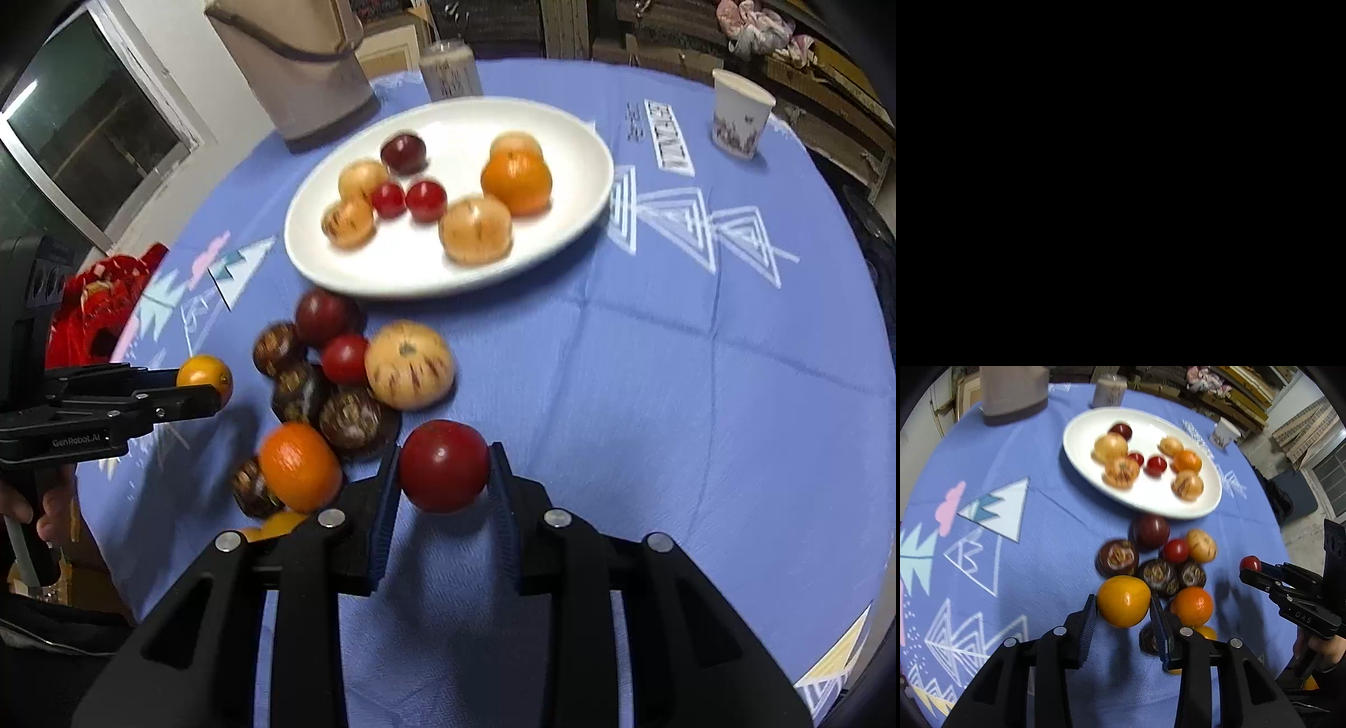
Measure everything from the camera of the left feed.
Give the depth of the red tomato at (445,465) relative to the camera.
A. 5 cm
B. 10 cm
Answer:
B. 10 cm
Please compute the straight-line distance between the surface at (291,404) and the red tomato at (445,465).
A. 6 cm
B. 12 cm
Answer:
B. 12 cm
depth check: the surface at (426,560) beyond the surface at (291,404)?
A. No
B. Yes
Answer:
A. No
